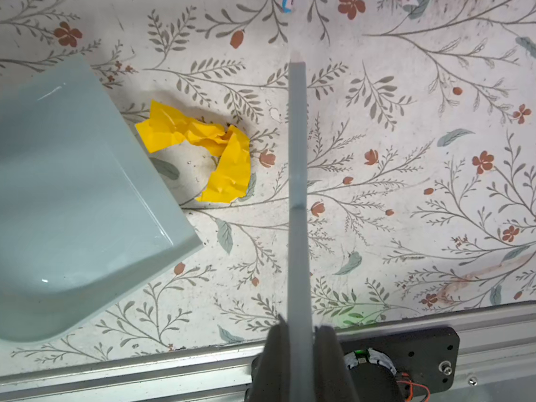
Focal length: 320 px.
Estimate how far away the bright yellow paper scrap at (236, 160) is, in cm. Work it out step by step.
Real span ≈ 5.1 cm
Opposite edges: (218, 202), (248, 137)
Span in pixels = √((248 − 218)² + (202 − 137)²) = 72 px
Depth = focal length × real span ÷ span in pixels = 320 × 5.1 ÷ 72 = 22.7 cm
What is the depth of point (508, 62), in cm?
24.4
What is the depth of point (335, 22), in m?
0.217
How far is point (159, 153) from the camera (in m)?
0.225
